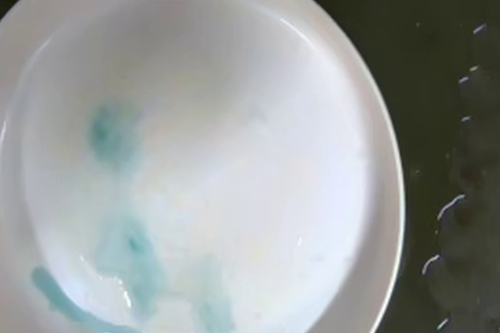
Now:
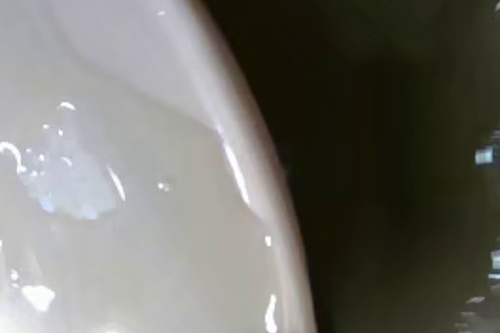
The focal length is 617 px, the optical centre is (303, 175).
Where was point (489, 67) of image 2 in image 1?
[469, 51]
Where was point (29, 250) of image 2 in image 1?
[261, 113]
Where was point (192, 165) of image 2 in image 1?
[350, 77]
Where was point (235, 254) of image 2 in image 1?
[360, 116]
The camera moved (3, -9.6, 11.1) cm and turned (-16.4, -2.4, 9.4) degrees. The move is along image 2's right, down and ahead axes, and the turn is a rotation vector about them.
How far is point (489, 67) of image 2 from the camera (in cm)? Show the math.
Match in image 1: (469, 51)
Lens distortion: small
Without the rotation = (469, 51) rotated by (16.4, 2.4, -9.4) degrees = (477, -185)
Parallax in y = -185 - 67 = -252 px
Pixels from centre = -185 - 175 = -360 px
Depth = (focal length · move down - pixels from centre · move ahead) / parallax = (617 · (-9.6) - (-360) · 11.1) / (-252) = (-5923.2 - (-3996)) / (-252) = -1927.2 / (-252) = 7.6 cm
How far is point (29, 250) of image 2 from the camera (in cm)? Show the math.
Match in image 1: (261, 113)
Lens distortion: small
Without the rotation = (261, 113) rotated by (16.4, 2.4, -9.4) degrees = (259, -68)
Parallax in y = -68 - 250 = -318 px
Pixels from centre = -68 - 175 = -243 px
Depth = (focal length · move down - pixels from centre · move ahead) / parallax = (617 · (-9.6) - (-243) · 11.1) / (-318) = (-5923.2 - (-2697.3)) / (-318) = -3225.9 / (-318) = 10.1 cm
